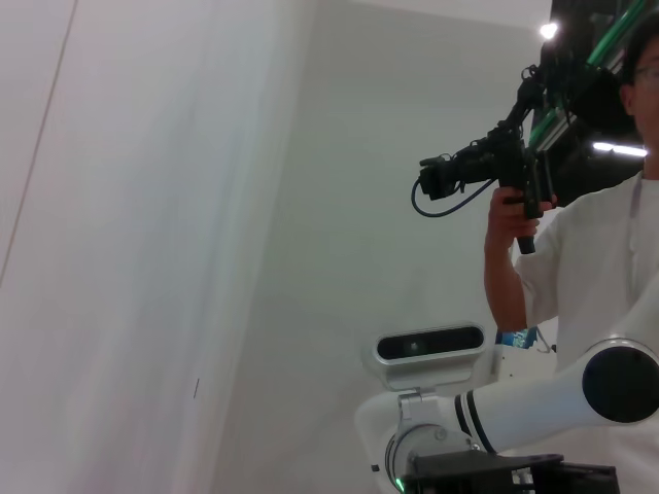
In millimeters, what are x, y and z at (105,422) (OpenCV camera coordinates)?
(-323, 257, 940)

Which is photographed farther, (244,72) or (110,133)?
(244,72)

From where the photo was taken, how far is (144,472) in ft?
3.79

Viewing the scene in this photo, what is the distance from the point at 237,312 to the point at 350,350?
34.5 centimetres

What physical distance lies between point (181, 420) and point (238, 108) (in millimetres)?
662

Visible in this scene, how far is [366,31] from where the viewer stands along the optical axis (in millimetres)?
1896

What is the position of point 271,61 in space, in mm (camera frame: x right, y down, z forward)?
(-122, -451, 1498)

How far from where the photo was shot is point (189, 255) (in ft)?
3.86

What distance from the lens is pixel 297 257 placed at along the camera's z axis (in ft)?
5.88

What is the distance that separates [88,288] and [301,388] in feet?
3.33

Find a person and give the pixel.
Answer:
(587, 248)

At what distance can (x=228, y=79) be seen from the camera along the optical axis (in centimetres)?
121.3

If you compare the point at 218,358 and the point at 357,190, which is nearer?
the point at 218,358

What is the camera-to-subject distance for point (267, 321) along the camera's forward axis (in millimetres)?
1769

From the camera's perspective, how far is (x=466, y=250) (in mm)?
1785

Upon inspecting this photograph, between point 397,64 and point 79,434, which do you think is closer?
point 79,434

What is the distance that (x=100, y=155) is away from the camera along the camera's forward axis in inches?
30.91

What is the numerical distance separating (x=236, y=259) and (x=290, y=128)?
521mm
